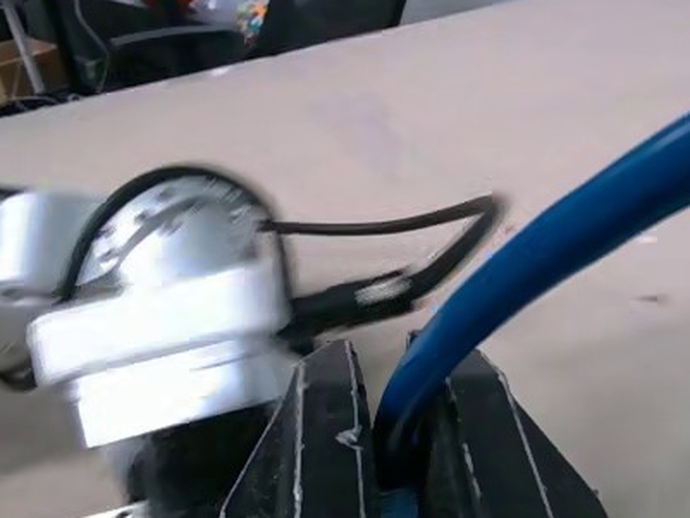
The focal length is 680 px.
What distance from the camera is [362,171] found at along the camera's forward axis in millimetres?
452

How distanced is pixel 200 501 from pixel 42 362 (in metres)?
0.056

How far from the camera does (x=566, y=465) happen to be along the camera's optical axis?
0.068m

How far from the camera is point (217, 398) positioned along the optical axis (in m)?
0.136

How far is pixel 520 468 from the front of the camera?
0.218ft

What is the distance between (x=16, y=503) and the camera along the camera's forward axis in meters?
0.236

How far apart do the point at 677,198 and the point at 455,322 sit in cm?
2.3

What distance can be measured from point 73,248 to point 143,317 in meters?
0.089

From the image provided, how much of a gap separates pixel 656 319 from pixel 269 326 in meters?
0.211

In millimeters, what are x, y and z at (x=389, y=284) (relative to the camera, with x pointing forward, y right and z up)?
(167, 11, -6)

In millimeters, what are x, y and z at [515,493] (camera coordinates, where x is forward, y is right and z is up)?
(64, 16, -22)

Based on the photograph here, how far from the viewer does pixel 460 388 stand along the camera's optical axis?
0.248ft

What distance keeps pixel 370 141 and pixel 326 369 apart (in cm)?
42.2

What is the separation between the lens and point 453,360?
6.9cm

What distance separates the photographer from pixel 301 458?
0.066 metres

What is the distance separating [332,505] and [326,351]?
2.5 cm

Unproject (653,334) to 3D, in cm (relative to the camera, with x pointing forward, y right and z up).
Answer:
(28.3, 12.7, -3.1)

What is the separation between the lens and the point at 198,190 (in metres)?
0.208
